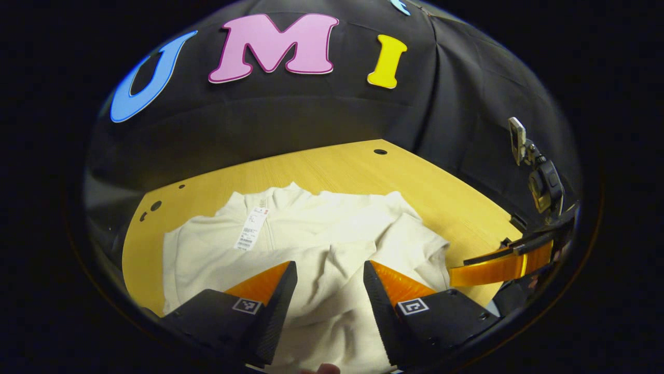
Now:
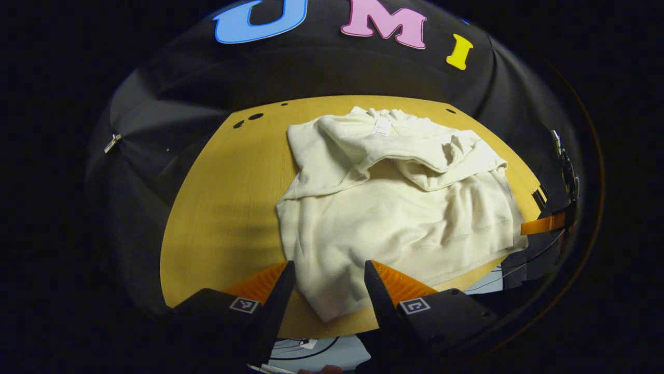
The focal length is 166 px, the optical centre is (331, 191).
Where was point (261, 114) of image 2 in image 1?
[160, 202]
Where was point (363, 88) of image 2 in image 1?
[258, 151]
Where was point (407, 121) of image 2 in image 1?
[292, 208]
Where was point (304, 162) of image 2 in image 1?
[165, 291]
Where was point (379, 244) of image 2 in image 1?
out of view
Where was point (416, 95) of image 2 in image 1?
[332, 141]
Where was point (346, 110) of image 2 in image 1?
[227, 193]
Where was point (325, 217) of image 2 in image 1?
out of view
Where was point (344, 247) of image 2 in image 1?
out of view
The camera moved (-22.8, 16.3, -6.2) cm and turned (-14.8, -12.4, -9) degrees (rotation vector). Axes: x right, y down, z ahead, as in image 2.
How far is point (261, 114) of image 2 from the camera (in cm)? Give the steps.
Match in image 1: (160, 202)
Lens distortion: too large to triangulate
Depth ≈ 47.5 cm
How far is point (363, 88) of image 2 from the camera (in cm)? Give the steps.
Match in image 1: (258, 151)
Lens distortion: too large to triangulate
Depth ≈ 54.2 cm
